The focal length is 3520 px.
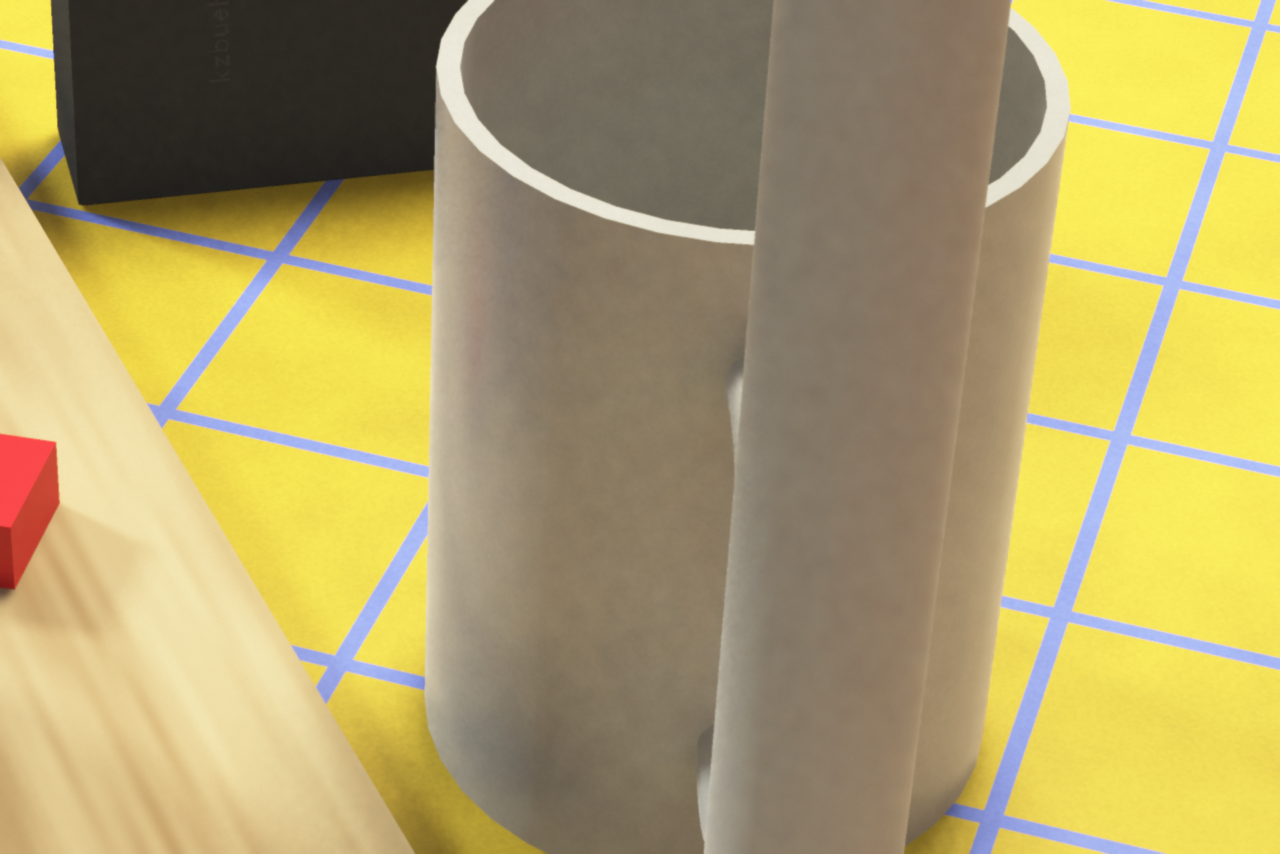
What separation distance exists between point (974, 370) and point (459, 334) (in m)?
0.067

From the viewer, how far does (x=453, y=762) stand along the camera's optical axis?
0.500 m

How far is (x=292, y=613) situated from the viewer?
1.738 ft

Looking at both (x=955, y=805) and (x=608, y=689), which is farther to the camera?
(x=955, y=805)

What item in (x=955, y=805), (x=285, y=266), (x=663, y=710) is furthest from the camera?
(x=285, y=266)

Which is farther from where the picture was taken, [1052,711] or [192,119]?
[192,119]

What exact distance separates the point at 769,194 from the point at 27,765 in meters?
0.213

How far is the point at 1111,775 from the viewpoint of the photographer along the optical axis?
0.509 meters

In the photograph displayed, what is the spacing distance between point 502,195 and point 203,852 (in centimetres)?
9.9

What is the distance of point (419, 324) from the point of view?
1.949 ft

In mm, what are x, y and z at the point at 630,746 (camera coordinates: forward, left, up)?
(472, 1, -43)

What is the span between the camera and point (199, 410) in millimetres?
571

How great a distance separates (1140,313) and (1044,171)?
0.170m

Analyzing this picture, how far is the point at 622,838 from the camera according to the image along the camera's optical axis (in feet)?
1.579

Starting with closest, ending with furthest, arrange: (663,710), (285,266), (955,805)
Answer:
1. (663,710)
2. (955,805)
3. (285,266)

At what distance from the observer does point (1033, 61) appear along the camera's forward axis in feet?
1.523

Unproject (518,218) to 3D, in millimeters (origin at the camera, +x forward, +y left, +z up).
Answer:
(436, 15, 26)

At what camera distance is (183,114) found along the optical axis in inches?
24.12

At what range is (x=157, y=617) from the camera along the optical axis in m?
0.505

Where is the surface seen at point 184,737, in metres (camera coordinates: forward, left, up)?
(0.484, 0.063, -0.043)

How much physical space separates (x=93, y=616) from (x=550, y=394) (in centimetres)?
9.4

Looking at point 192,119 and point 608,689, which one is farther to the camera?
point 192,119

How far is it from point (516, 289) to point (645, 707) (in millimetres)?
62
